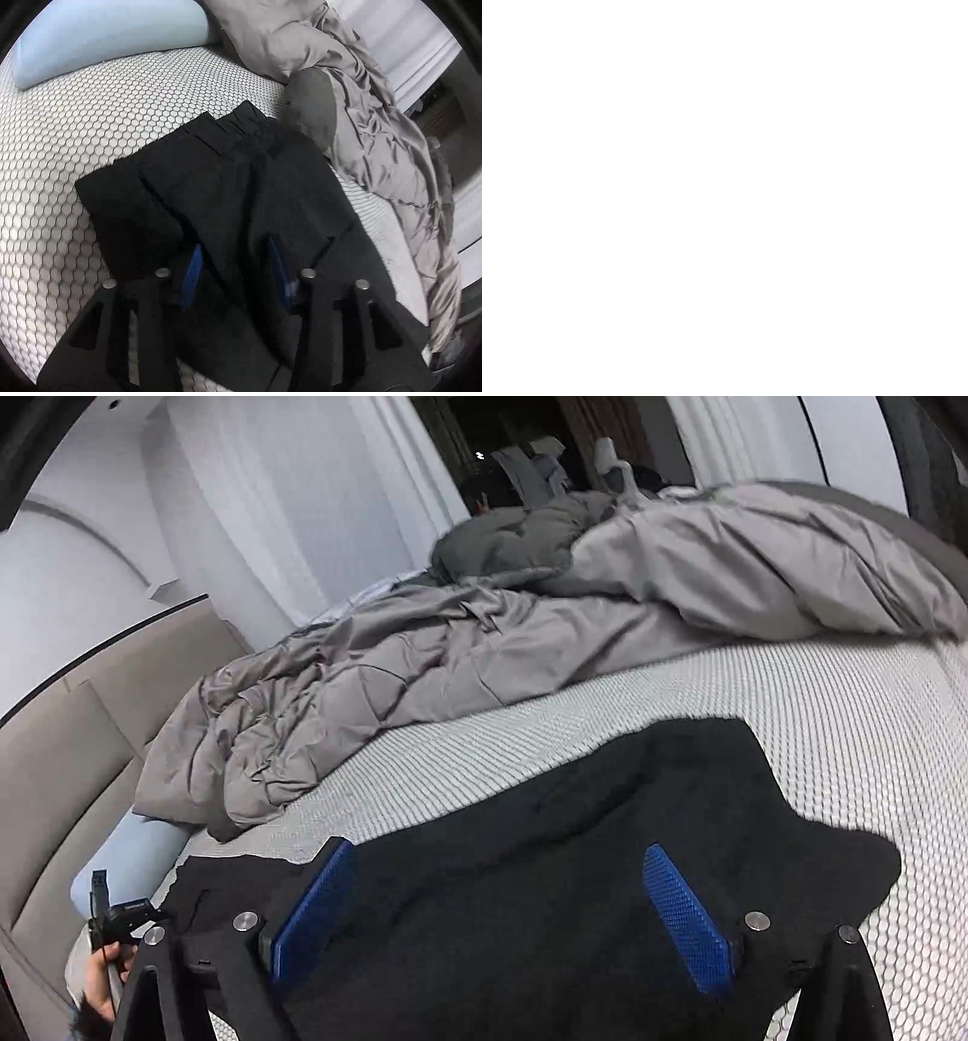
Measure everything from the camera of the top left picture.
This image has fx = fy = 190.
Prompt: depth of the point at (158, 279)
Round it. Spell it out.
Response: seven centimetres

